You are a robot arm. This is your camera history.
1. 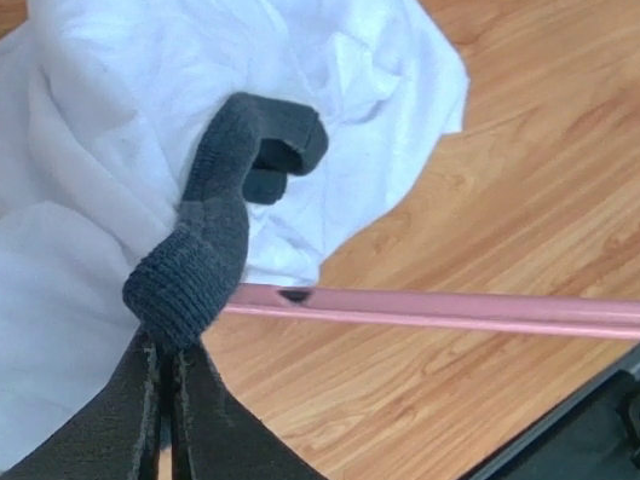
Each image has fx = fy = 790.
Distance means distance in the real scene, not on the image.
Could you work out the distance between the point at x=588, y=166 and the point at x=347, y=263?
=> 21.0 centimeters.
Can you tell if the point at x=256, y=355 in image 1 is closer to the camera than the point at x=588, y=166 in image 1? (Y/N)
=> Y.
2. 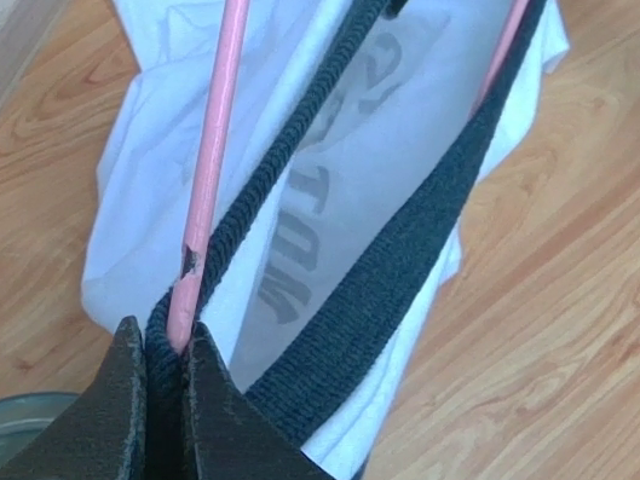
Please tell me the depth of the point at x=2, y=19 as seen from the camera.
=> 40.4 centimeters.
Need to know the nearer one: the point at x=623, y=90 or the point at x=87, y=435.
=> The point at x=87, y=435.
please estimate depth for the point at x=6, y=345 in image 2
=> 39.7 centimeters.
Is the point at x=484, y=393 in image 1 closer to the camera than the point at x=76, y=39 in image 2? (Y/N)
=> N.
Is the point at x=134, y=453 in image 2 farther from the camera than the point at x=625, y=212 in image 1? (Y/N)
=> N.
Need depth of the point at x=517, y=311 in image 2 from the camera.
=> 45.7 centimeters.
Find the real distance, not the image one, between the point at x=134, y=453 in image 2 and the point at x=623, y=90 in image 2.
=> 49.2 centimeters.
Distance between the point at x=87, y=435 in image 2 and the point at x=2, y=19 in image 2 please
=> 37.6 centimeters.
